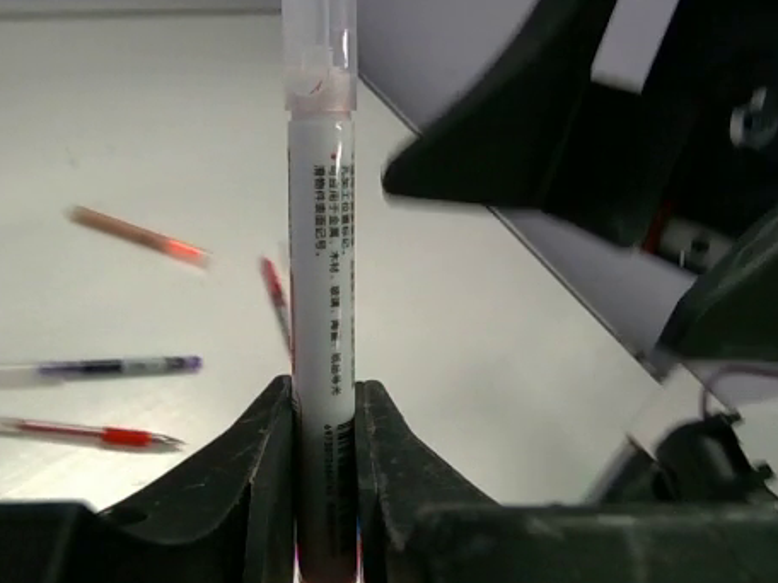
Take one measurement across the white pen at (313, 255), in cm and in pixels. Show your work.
True span ≈ 1.0 cm
Edge pixels: (290, 255), (352, 255)
Span in pixels = 352 − 290 = 62 px
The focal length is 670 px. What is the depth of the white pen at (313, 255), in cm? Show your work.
Depth = focal length × true span / span in pixels = 670 × 1.0 / 62 = 10.8 cm
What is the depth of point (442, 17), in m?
0.873
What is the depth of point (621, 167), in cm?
21.6
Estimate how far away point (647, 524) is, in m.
0.033
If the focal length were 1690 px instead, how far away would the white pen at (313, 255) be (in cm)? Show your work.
Depth = focal length × true span / span in pixels = 1690 × 1.0 / 62 = 27.3 cm
